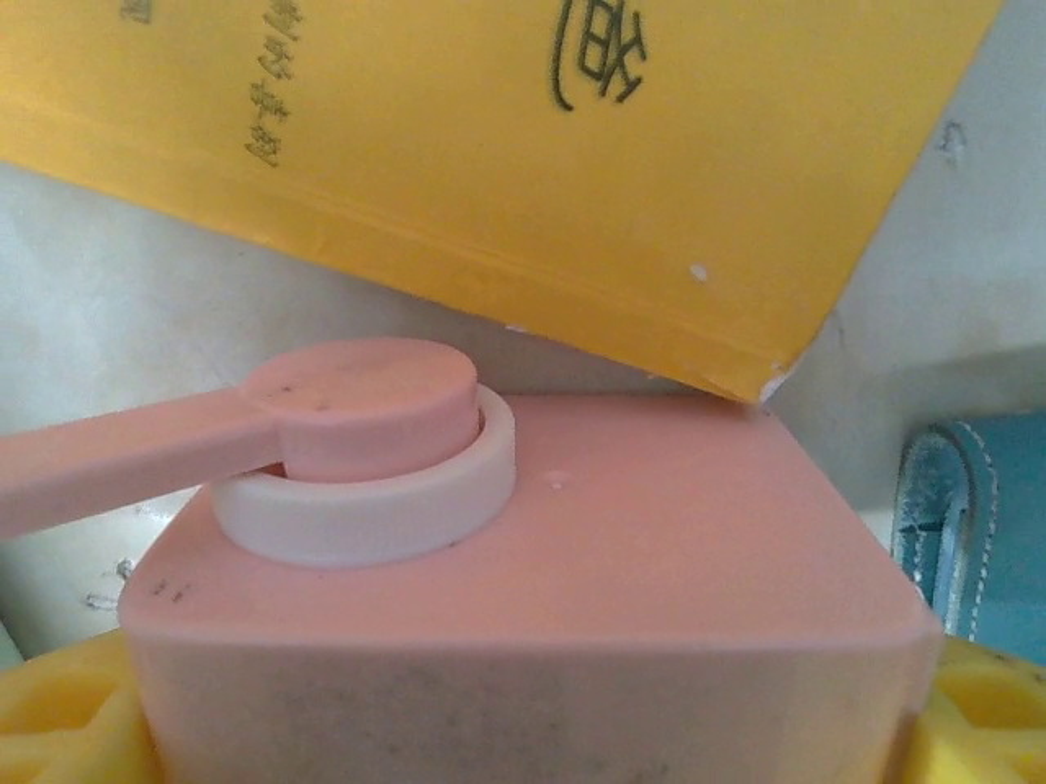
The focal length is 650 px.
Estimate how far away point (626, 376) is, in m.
0.102
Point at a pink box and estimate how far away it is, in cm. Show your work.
Pixel: (620, 539)
Edges: (126, 590), (916, 590)
Apparent size = 916 − 126 = 790 px
Physical size ≈ 7.6 cm
Depth = focal length × physical size / apparent size = 650 × 7.6 / 790 = 6.3 cm
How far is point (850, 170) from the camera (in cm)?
7.6
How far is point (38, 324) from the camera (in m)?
0.100
